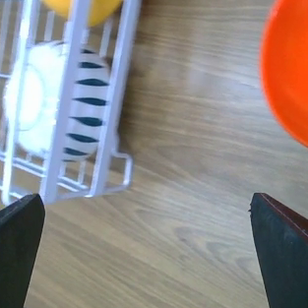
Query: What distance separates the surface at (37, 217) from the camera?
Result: 14.3cm.
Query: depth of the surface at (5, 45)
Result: 50.5cm.
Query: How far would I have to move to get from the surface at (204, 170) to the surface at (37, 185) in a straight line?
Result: 23.1cm.
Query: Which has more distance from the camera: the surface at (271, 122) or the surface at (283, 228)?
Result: The surface at (271, 122).
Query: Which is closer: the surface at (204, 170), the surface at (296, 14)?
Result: The surface at (296, 14).
